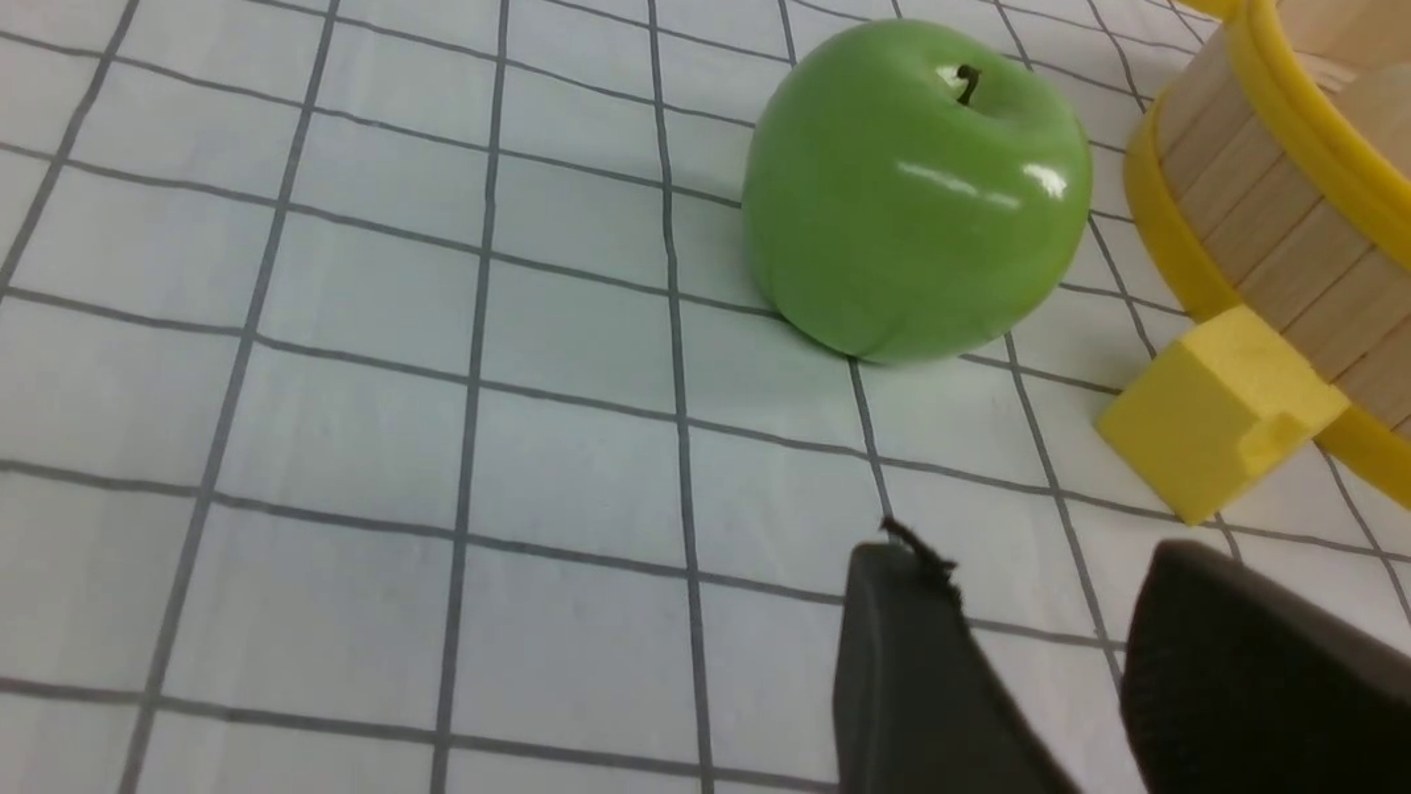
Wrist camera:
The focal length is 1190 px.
**Question:** If a grasp were aimed at the exact centre of this view, on which side of the apple would the gripper close, left or right?
**Answer:** left

**Question:** Where should a robot be, right or left of the apple, to push it away from the side edge of the picture it's nearest?
**Answer:** right

**Question:** Which side edge of the image, right or left, would the basket at (1267, 168) reach first if pushed sideways along the shortest route out?
**Answer:** right

